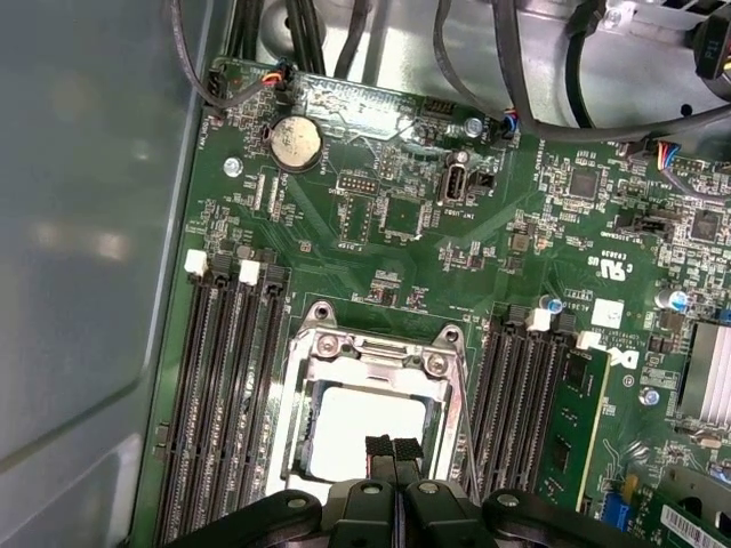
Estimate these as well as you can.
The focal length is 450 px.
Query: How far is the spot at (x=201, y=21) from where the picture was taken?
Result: Around 17.2 cm
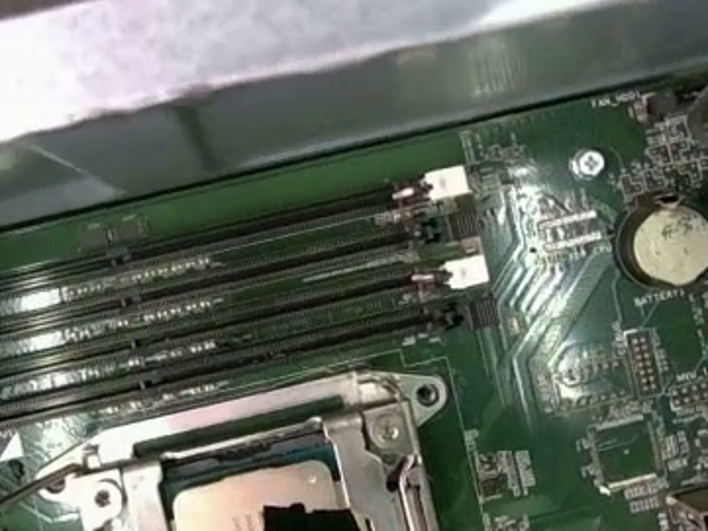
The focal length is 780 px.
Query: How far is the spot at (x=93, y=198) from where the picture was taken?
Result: Around 18.3 cm
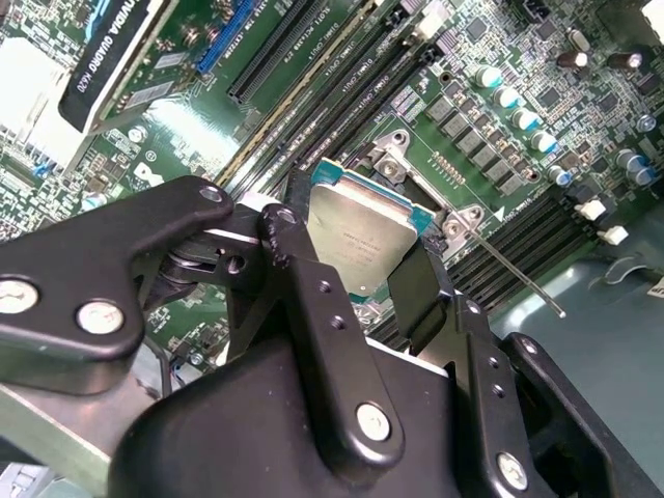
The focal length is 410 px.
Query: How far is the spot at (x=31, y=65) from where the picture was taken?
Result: Around 17.2 cm
